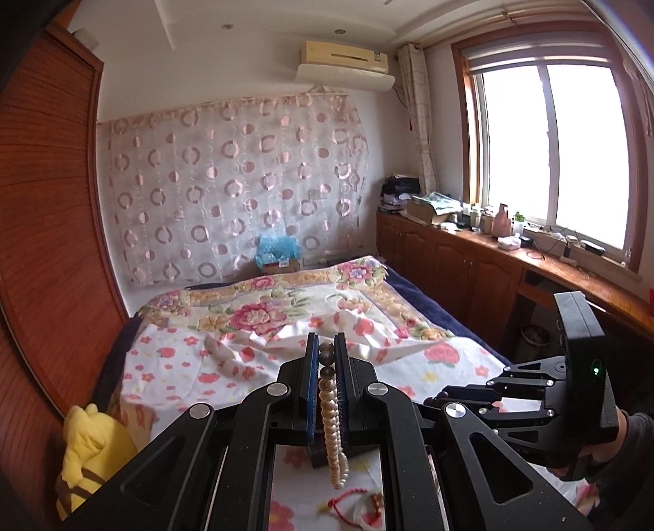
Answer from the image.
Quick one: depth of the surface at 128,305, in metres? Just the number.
1.729

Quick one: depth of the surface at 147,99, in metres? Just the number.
1.220

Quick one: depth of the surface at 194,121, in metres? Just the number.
1.458

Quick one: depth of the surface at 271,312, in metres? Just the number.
1.154

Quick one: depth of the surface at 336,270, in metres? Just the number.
1.510

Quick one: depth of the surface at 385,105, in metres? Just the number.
1.905

